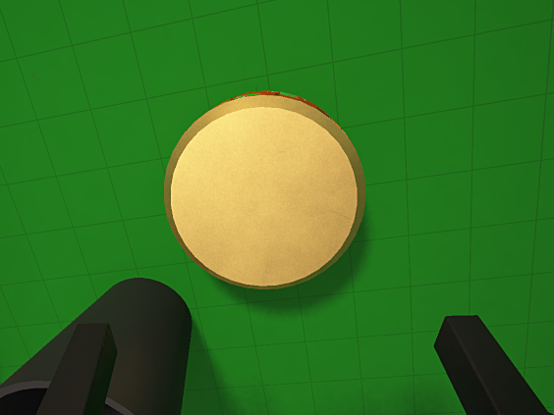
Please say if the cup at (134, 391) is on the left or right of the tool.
left
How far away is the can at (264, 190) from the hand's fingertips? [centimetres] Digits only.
8.0
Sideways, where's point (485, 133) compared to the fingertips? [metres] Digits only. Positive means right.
0.102
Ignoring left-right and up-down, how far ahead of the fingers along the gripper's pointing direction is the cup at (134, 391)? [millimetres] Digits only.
17
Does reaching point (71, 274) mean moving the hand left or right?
left
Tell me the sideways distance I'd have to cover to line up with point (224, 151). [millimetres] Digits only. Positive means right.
-13
